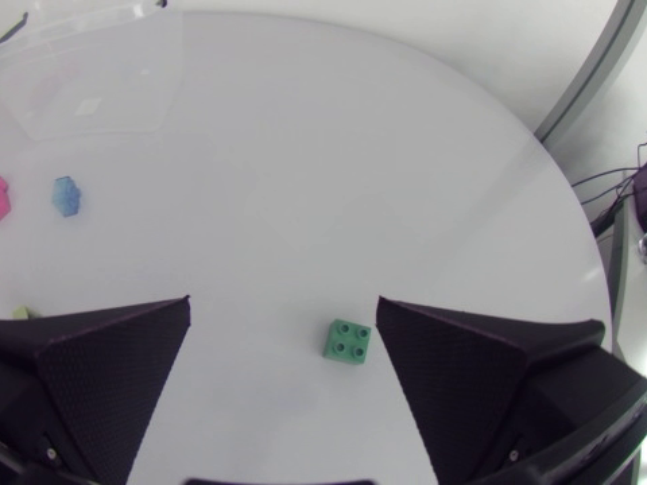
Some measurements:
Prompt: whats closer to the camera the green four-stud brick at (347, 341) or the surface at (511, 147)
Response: green four-stud brick at (347, 341)

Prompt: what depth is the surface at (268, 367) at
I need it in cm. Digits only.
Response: 23.6

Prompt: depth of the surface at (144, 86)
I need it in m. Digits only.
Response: 0.266

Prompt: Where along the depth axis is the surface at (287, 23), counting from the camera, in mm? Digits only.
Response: 510

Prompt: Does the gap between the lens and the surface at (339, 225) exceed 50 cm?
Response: No.

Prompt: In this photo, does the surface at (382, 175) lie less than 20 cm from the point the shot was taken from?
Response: No.

